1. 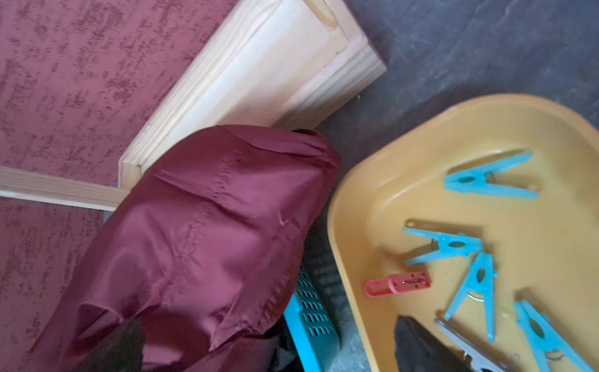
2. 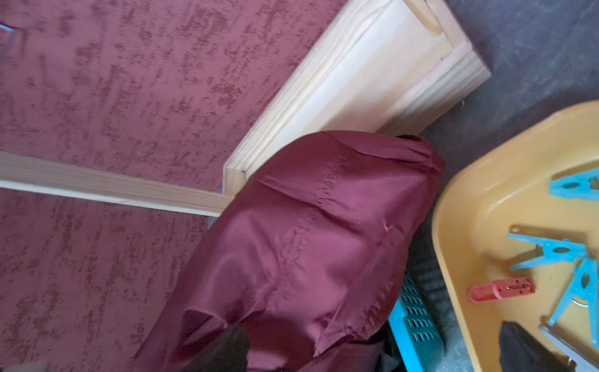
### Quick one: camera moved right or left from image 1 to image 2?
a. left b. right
a

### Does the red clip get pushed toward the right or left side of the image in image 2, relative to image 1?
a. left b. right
b

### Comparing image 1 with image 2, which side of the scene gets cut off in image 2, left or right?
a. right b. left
a

